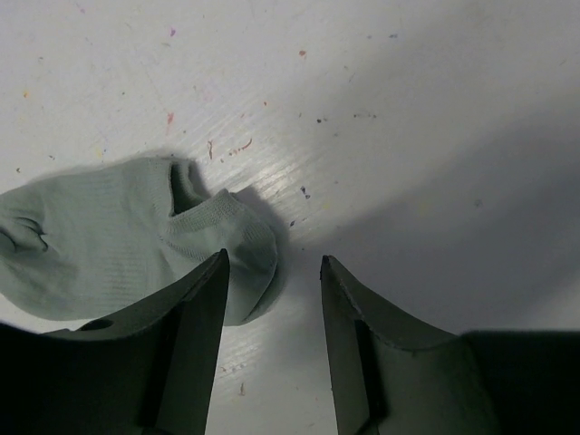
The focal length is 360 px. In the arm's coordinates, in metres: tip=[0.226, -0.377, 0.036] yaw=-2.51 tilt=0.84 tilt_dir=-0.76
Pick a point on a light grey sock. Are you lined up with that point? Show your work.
Light grey sock: at (95, 240)
Where the gripper would land if it went straight down: (286, 253)
Error right in the image ≈ -0.103 m
Error up in the image ≈ 0.003 m
Image right, in the arm's axes = (cos(yaw), sin(yaw)) = (cos(-2.51), sin(-2.51)) = (-0.807, -0.590)
Image up, in the arm's axes = (-sin(yaw), cos(yaw)) = (0.590, -0.807)
Move = error right × image right + error up × image up = -0.103 × (-0.807, -0.590) + 0.003 × (0.590, -0.807) = (0.085, 0.058) m
Target = tip + move = (0.226, -0.377) + (0.085, 0.058) = (0.311, -0.319) m
Length of the move = √(0.085² + 0.058²) = 0.103 m
Lined up (within 0.02 m)? 0.103 ≥ 0.02, so no
